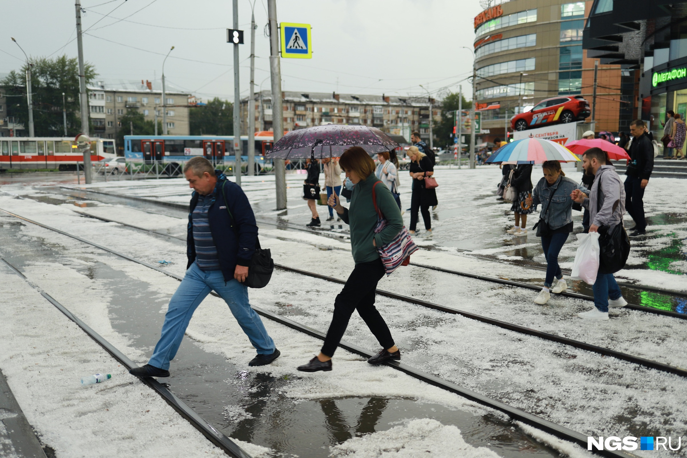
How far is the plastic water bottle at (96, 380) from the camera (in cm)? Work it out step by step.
Edge pixels: (80, 381), (111, 376)
Actual size ~ 23.3 cm
Size in the image = sqrt((111 - 80)**2 + (381 - 376)**2) = 31 px
Focal length ~ 550 px
Distance from the camera = focal length * actual size / size in the image = 550 * 23.3 / 31 = 413.4 cm
